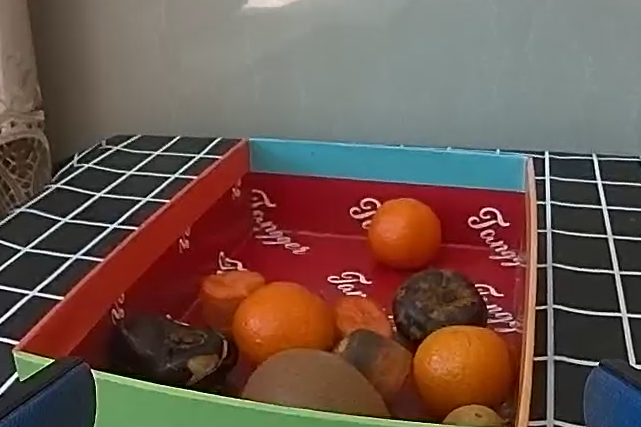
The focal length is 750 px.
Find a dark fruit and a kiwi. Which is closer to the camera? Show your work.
Dark fruit: pixel (434, 299), depth ≈ 31.0 cm
Kiwi: pixel (301, 376), depth ≈ 23.5 cm
Comparison: 23.5 < 31.0
Answer: kiwi
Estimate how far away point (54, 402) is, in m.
0.109
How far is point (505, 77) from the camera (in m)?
0.593
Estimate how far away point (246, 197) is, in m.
0.423
